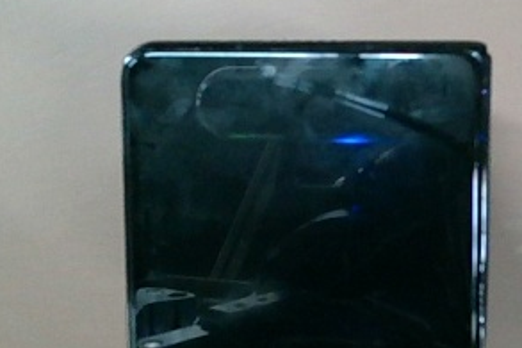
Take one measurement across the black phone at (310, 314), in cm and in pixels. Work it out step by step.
Physical size ≈ 7.4 cm
Edges: (129, 314), (483, 314)
Size in pixels = 483 − 129 = 354 px
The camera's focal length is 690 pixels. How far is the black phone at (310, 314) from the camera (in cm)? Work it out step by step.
Distance = focal length × physical size / size in pixels = 690 × 7.4 / 354 = 14.4 cm
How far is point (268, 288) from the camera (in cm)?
14.2
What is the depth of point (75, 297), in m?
0.198
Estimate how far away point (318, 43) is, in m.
0.139
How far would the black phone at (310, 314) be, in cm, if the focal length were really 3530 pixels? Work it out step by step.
Distance = focal length × physical size / size in pixels = 3530 × 7.4 / 354 = 73.8 cm
